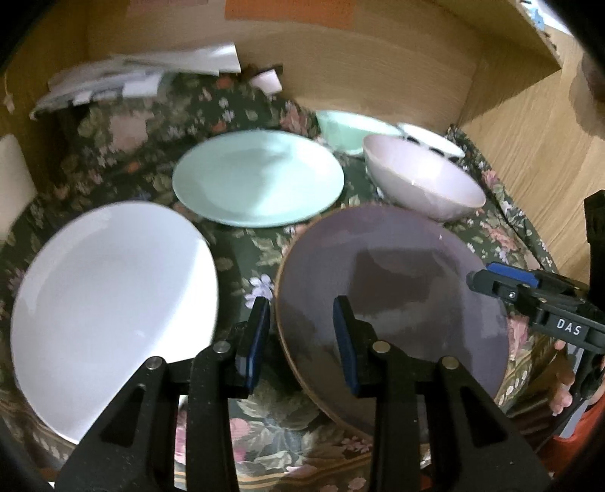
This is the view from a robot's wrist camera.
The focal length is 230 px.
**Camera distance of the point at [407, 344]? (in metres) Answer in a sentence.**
The picture puts the point at [407, 344] at a depth of 0.139 m.

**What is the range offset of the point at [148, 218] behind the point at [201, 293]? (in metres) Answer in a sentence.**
From the viewpoint, the point at [148, 218] is farther than the point at [201, 293] by approximately 0.035 m.

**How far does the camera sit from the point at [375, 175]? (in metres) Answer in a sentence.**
The distance from the camera to the point at [375, 175] comes out to 0.216 m.

